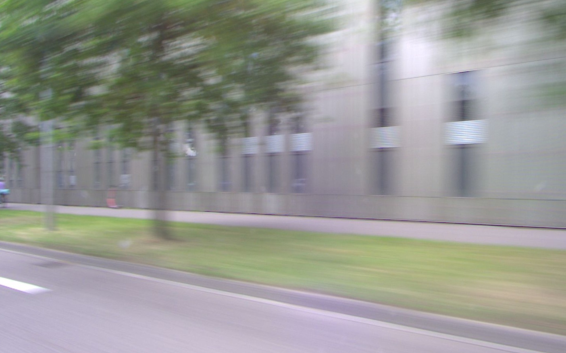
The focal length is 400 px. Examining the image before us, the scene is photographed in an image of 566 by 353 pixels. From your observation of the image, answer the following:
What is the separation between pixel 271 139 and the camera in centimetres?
1630

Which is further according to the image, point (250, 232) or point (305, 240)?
point (250, 232)

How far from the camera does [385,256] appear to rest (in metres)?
7.21

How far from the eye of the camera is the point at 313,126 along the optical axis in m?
14.9

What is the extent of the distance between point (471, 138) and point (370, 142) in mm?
3296

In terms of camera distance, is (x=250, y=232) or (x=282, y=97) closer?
(x=250, y=232)

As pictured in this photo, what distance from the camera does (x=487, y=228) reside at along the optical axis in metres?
10.7

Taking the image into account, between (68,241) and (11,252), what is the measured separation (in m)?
1.25

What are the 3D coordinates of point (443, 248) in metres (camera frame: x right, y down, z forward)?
(3.35, 1.46, 7.94)

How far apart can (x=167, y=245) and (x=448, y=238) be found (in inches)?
256

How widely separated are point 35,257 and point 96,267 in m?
2.04

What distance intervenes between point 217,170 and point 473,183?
35.4 feet

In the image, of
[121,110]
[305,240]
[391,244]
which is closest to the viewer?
[391,244]

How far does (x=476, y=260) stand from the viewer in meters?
6.81

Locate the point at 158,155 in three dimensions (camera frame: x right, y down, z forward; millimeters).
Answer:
(-2772, -436, 9237)

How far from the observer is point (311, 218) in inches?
565

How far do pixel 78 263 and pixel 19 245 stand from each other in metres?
2.87

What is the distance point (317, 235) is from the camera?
1004 centimetres

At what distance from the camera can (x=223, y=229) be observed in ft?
38.9

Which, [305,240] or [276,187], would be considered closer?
[305,240]

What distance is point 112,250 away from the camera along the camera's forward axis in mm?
8340

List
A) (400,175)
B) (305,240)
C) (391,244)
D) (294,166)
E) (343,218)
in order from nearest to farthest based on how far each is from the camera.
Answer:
1. (391,244)
2. (305,240)
3. (400,175)
4. (343,218)
5. (294,166)

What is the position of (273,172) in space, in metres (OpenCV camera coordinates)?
(-0.33, -0.17, 16.00)
